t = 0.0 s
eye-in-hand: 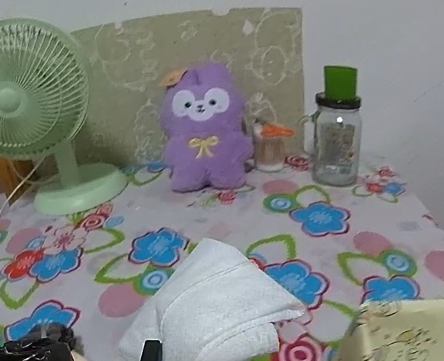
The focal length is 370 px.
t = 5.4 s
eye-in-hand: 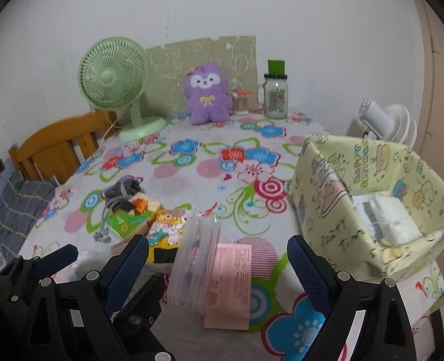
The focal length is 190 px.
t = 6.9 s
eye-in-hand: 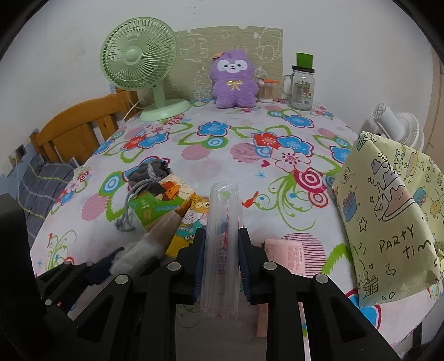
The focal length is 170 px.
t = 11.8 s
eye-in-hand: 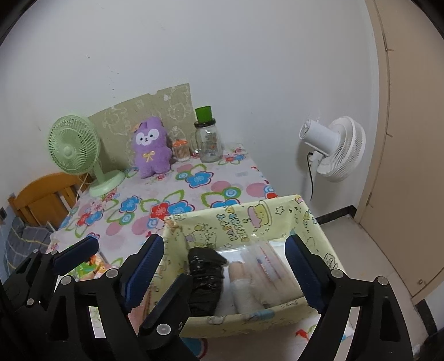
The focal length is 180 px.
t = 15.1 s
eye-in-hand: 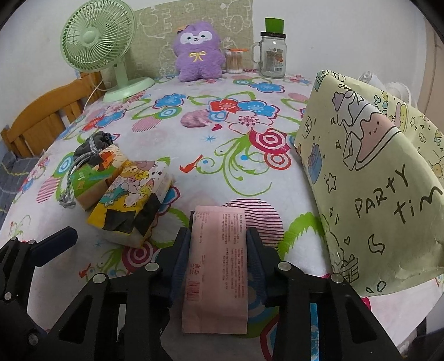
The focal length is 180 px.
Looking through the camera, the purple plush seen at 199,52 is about 39.7cm away.
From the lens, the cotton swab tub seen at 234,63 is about 46.5cm away.
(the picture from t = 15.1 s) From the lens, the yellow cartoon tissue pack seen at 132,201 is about 12.6cm away.
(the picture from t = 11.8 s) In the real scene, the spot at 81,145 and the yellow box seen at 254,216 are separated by 54.9cm, point to point.
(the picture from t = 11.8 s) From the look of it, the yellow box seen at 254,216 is 25.1cm from the camera.
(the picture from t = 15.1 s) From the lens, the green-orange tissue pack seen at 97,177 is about 15.4cm away.
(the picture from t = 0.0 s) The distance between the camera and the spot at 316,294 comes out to 35.7cm.
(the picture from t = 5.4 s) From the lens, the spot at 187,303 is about 13.2cm away.
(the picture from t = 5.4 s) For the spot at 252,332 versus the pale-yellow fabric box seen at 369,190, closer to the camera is the spot at 252,332.
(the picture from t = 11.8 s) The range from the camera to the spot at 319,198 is 101.7cm.
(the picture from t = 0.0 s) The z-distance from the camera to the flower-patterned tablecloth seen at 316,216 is 50.0cm.
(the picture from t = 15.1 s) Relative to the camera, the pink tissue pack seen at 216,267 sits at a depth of 10.4cm.
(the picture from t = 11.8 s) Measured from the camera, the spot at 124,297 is 6.0cm away.
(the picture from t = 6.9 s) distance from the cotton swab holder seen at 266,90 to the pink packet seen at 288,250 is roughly 51.2cm
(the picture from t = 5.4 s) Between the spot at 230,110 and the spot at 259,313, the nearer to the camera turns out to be the spot at 259,313.
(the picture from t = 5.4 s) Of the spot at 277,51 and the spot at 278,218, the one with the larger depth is the spot at 277,51.
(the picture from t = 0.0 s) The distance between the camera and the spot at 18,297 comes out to 37.7cm.
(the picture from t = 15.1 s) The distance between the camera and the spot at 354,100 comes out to 7.6cm.
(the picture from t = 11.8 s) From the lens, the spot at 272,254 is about 21.4cm away.
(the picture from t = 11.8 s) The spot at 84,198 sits 55.9cm from the camera.
